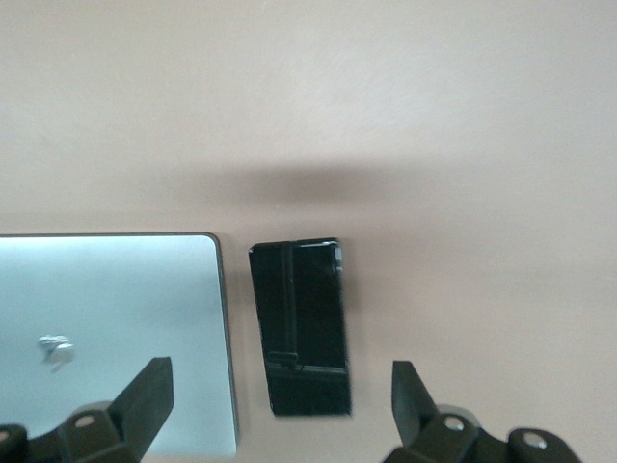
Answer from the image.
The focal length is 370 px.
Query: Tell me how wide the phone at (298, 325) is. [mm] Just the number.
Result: 69
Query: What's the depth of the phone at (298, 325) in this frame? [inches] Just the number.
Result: 12.0
